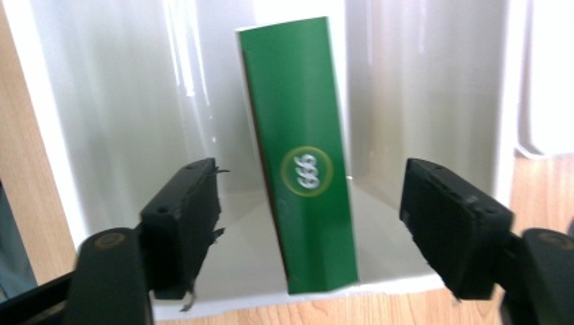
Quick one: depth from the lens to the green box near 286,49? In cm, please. It's roughly 9.1 cm from the lens.
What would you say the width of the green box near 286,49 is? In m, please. That'd be about 0.027 m.
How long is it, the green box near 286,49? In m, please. Estimated 0.092 m.
